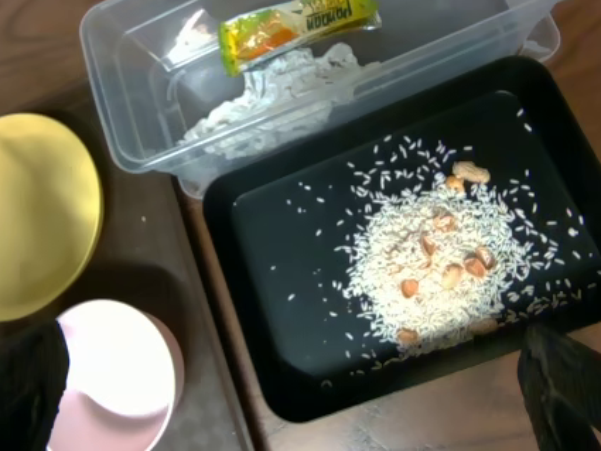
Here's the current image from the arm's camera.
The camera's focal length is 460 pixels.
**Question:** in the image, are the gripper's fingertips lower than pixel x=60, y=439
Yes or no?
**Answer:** no

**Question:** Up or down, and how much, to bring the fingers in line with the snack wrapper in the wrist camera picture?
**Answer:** up: 1.4 in

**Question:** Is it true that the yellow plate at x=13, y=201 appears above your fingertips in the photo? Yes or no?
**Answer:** yes

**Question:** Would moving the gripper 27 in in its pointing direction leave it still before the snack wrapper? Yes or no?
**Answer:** no

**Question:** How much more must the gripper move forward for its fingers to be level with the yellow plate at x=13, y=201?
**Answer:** 12.2 in

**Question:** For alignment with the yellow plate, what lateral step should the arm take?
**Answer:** left: 10.2 in

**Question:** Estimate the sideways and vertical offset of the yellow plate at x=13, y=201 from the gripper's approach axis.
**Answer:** left: 10.2 in, then down: 4.4 in

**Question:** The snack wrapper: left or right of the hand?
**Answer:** left

